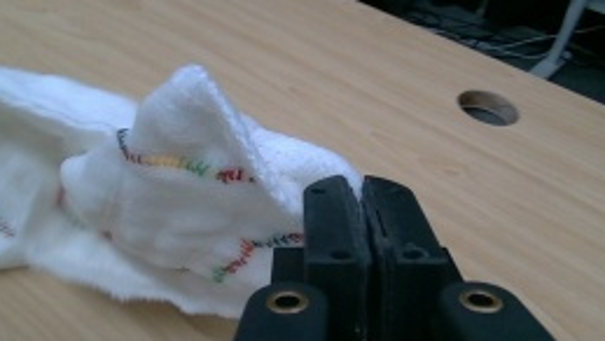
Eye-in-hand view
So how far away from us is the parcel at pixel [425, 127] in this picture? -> I don't see any parcel in this image.
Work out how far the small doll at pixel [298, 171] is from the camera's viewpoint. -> I'd need a view that shows the small doll, and this one doesn't.
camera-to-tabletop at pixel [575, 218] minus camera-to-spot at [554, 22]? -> -177.8 centimeters
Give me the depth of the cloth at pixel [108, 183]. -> 18.2 centimeters
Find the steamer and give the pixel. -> This photo doesn't show any steamer.
